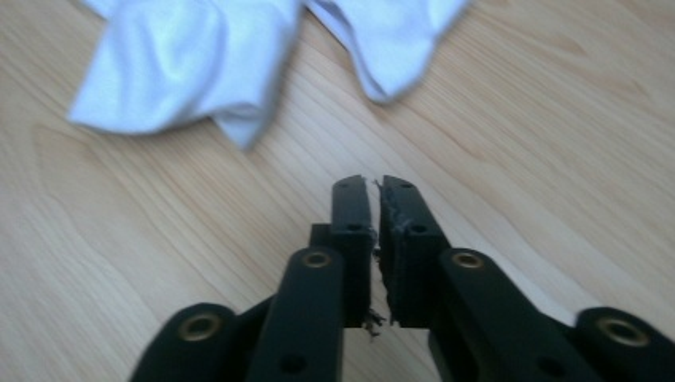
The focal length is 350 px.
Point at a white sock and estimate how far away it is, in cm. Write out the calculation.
Location: (190, 54)
Edge pixels: (97, 54), (278, 74)
Size in pixels = sqrt((278 - 97)^2 + (74 - 54)^2) = 182 px
Real size ≈ 8.4 cm
Depth = focal length * real size / size in pixels = 350 * 8.4 / 182 = 16.2 cm
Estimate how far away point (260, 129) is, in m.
0.154
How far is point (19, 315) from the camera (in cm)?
12.1
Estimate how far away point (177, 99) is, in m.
0.154
